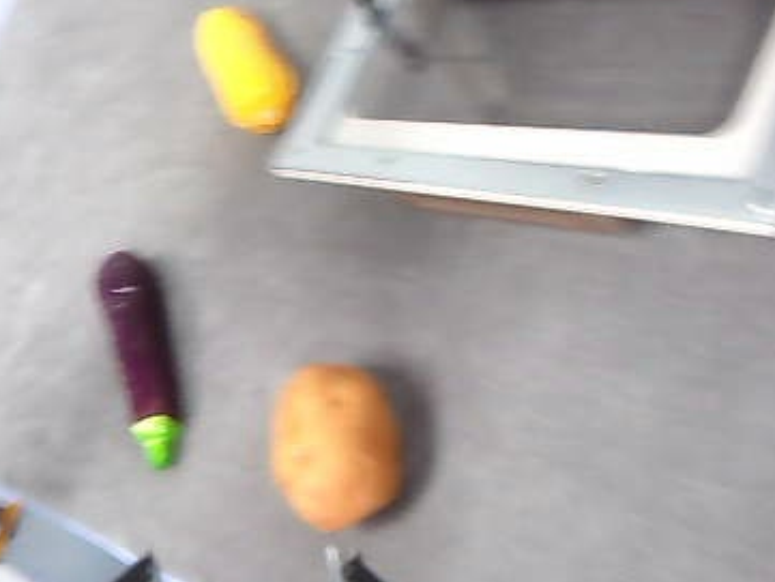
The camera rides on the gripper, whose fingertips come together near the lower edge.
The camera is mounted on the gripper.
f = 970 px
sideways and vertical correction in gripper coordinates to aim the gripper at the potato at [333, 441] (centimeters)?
Right by 3.8 cm, down by 12.2 cm
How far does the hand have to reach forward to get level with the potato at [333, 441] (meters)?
0.317 m
